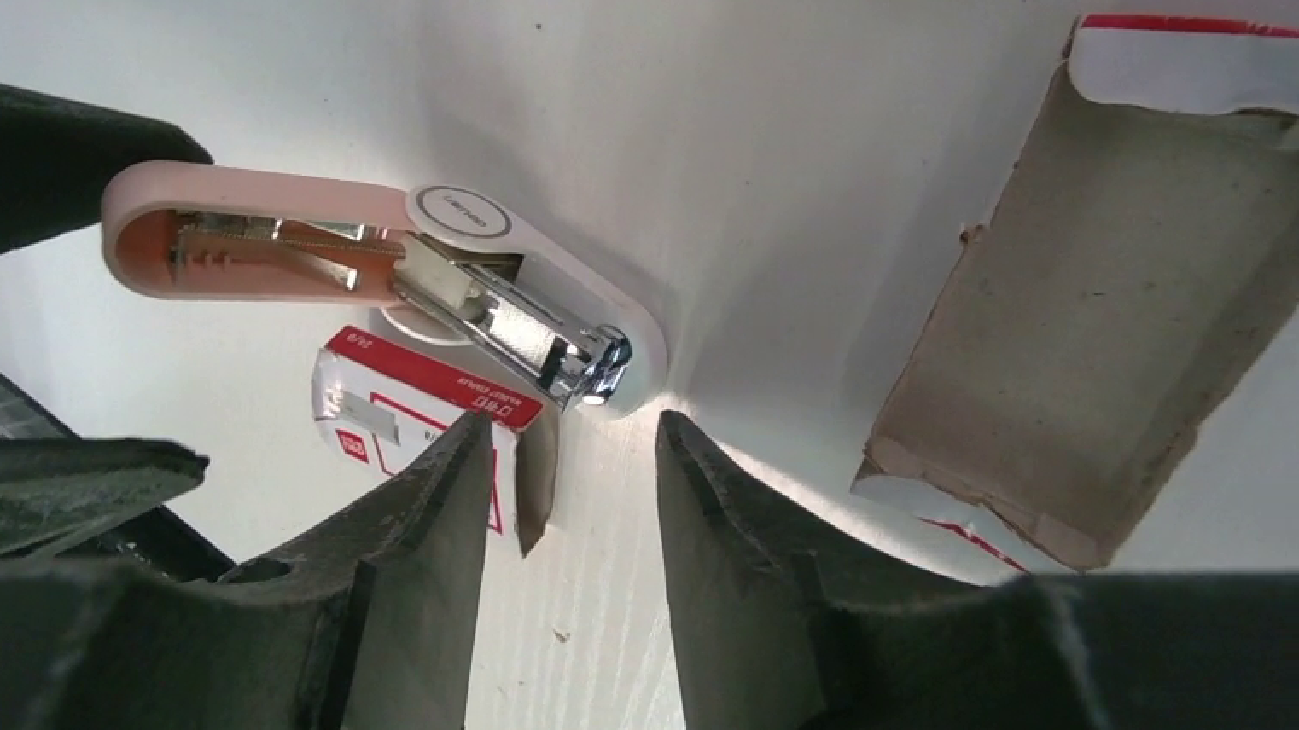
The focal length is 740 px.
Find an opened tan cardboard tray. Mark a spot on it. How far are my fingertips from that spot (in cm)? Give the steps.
Where the fingertips would meet: at (572, 424), depth ≈ 14.9 cm
Opened tan cardboard tray: at (1081, 307), depth ≈ 10.8 cm
Ahead = object depth − fingertip depth = 10.8 − 14.9 = -4.1 cm
Right of the fingertips ≈ 7.6 cm
Down from the fingertips ≈ -2.2 cm
Straight-line distance = √(ahead² + right² + down²) = √((-4.1)² + 7.6² + (-2.2)²) = 8.9 cm
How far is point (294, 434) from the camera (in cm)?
24.2
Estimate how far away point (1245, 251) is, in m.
0.095
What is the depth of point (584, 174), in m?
0.152
